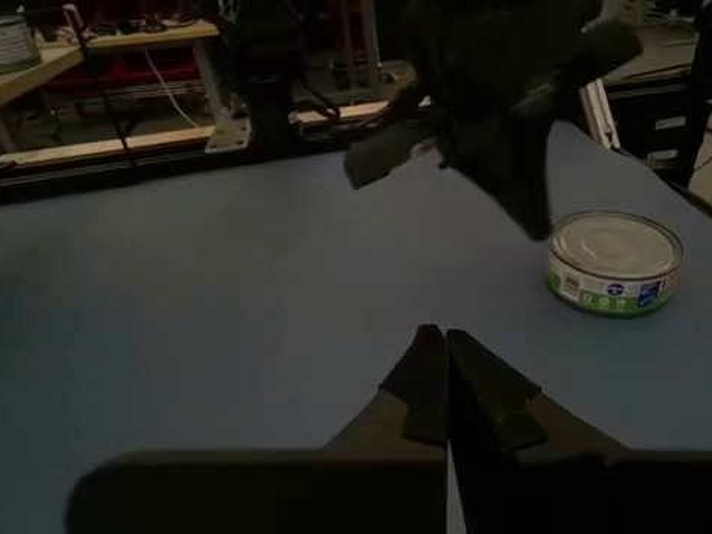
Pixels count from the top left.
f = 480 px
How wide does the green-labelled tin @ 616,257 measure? 76mm.
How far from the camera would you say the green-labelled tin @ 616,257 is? 305mm.
